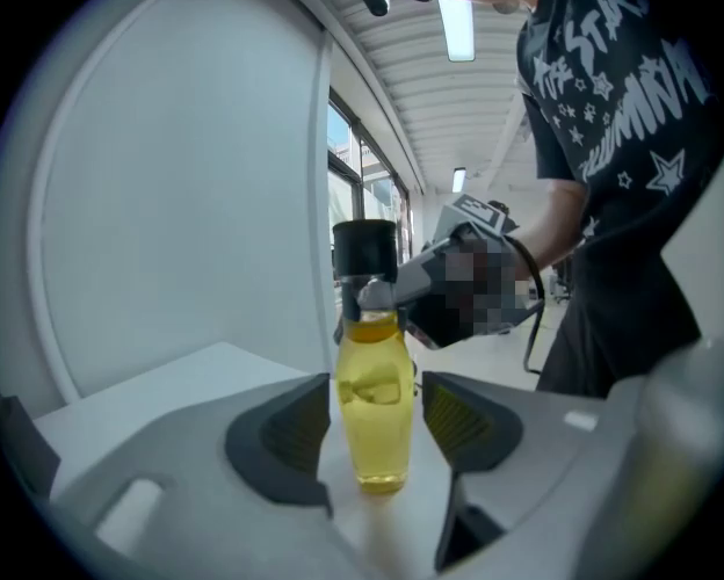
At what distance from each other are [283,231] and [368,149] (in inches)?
77.04

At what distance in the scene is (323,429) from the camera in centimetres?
9.8

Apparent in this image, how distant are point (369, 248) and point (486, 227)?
0.451ft

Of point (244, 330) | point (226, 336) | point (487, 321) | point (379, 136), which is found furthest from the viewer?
point (379, 136)

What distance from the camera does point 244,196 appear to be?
1.486 feet

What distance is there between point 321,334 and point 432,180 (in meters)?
3.831

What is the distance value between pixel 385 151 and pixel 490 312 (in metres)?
2.725

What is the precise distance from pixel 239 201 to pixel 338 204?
3.395 ft

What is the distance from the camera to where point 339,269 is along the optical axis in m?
0.082

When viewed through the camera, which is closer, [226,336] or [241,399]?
[241,399]

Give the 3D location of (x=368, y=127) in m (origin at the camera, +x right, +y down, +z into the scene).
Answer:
(0.057, -1.864, 1.559)

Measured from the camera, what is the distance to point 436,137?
72.98 inches

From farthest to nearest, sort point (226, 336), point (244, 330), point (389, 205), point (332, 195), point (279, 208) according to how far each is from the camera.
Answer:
1. point (389, 205)
2. point (332, 195)
3. point (279, 208)
4. point (244, 330)
5. point (226, 336)

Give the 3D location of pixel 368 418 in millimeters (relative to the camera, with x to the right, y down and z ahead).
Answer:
(3, 68, 81)

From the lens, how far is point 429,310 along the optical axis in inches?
6.41

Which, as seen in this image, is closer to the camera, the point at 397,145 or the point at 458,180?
the point at 397,145

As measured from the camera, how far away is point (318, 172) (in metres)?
0.705

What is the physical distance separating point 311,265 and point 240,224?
1.118 ft

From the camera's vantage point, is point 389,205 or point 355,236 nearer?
point 355,236

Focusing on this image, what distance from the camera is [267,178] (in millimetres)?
515

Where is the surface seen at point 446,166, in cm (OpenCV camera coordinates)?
(150.5, -224.6, 257.2)

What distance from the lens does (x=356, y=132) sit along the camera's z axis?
145.1 cm

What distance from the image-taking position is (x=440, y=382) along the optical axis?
0.093 m
